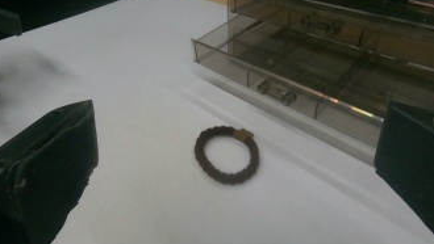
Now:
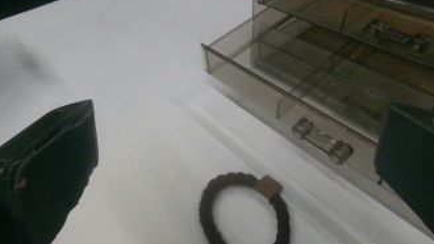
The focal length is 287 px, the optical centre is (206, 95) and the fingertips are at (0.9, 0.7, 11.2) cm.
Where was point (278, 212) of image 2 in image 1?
[250, 148]
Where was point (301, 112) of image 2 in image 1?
[263, 76]
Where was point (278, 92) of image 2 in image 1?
[248, 66]
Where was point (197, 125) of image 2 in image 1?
[189, 101]
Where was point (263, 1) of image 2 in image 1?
[235, 10]
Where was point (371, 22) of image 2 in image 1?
[305, 17]
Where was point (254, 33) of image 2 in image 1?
[229, 34]
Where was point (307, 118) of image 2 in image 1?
[267, 80]
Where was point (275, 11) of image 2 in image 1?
[244, 16]
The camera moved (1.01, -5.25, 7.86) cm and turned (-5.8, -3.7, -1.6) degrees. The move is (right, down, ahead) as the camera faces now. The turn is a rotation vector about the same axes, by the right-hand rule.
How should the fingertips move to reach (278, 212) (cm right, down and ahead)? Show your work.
Match in image 1: (250, 148)
Lens distortion: small
With the camera's turn undone = (250, 148) rotated by (5.8, 3.7, 1.6) degrees = (267, 120)
Shift in y = 120 - 212 = -92 px
Pixels from centre = 120 - 95 = 25 px
Depth = (focal length × move down - pixels from centre × move ahead) / shift = (287 × (-5.25) - 25 × 7.86) / (-92) = (-1506.75 - 196.5) / (-92) = -1703.25 / (-92) = 18.5 cm
Right of the camera = (x - centre x) × depth / focal length = (278 - 206) × 18.5 / 287 = 4.6 cm
Down from the camera = (y - centre y) × depth / focal length = (212 - 95) × 18.5 / 287 = 7.5 cm
Offset = (right, down, depth) - fingertips = (4.6, 7.5, 18.5) - (0.9, 0.7, 11.2) = (3.7, 6.8, 7.3) cm
Between the fingers? no
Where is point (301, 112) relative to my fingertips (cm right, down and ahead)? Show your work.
Match in image 1: (263, 76)
Lens distortion: small
With the camera's turn undone = (263, 76) rotated by (5.8, 3.7, 1.6) degrees = (284, 48)
Shift in y = 48 - 112 = -64 px
Pixels from centre = 48 - 95 = -47 px
Depth = (focal length × move down - pixels from centre × move ahead) / shift = (287 × (-5.25) - (-47) × 7.86) / (-64) = (-1506.75 - (-369.42)) / (-64) = -1137.33 / (-64) = 17.8 cm
Right of the camera = (x - centre x) × depth / focal length = (301 - 206) × 17.8 / 287 = 5.9 cm
Down from the camera = (y - centre y) × depth / focal length = (112 - 95) × 17.8 / 287 = 1.1 cm
Offset = (right, down, depth) - fingertips = (5.9, 1.1, 17.8) - (0.9, 0.7, 11.2) = (5.0, 0.4, 6.6) cm
Between the fingers? no
